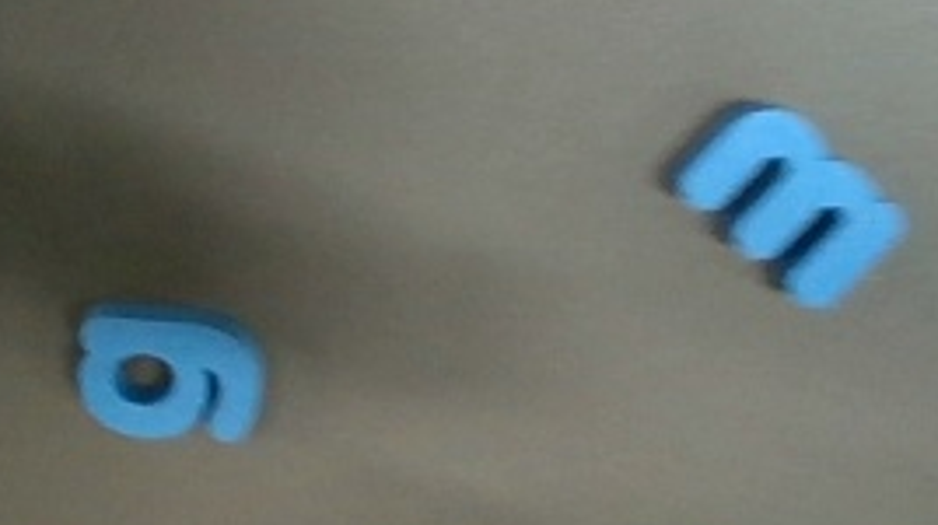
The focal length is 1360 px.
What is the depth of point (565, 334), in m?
0.25
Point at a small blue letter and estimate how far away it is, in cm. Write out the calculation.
Location: (208, 383)
Edges: (78, 369), (264, 377)
Apparent size = sqrt((264 - 78)**2 + (377 - 369)**2) = 186 px
Physical size ~ 3.4 cm
Distance from the camera = focal length * physical size / apparent size = 1360 * 3.4 / 186 = 24.9 cm
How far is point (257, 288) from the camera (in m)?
0.25
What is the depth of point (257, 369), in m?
0.25
